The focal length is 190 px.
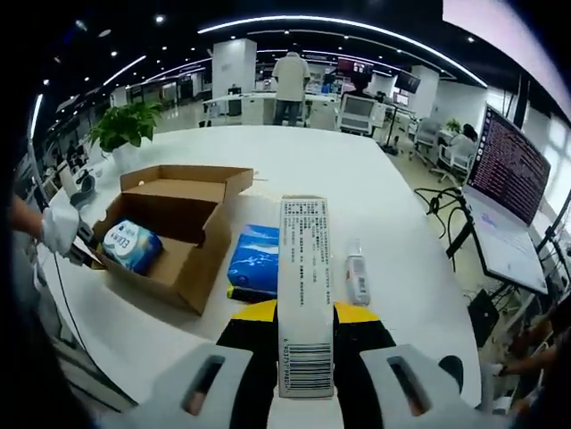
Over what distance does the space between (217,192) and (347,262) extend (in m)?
0.262

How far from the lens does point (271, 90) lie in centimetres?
421.2

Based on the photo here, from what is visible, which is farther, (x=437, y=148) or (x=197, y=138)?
(x=437, y=148)

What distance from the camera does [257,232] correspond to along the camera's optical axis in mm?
270

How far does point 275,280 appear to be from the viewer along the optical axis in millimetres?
226

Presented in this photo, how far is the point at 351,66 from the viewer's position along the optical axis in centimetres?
225.6

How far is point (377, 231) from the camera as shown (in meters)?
0.377

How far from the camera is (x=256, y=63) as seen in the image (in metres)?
4.064

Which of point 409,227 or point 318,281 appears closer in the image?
point 318,281

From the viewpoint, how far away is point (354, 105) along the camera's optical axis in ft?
6.605

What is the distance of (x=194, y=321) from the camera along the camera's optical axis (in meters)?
0.211

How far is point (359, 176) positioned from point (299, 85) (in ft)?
7.395

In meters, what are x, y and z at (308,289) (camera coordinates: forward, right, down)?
(0.089, 0.004, 0.035)

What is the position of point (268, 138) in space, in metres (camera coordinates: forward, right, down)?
(0.773, -0.136, -0.350)

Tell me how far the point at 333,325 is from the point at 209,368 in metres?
0.061

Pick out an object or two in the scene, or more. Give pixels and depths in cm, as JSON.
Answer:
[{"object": "white table", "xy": [294, 161], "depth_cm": 60.4}, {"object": "blue packet", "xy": [254, 259], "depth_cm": 23.6}, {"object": "small white bottle", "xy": [357, 275], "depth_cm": 26.0}, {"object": "long white carton", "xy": [304, 286], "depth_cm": 8.9}, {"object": "open cardboard shoe box", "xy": [174, 228], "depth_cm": 31.3}]

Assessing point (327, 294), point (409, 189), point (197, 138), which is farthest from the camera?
point (197, 138)

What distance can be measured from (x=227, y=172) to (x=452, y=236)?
7.052 feet
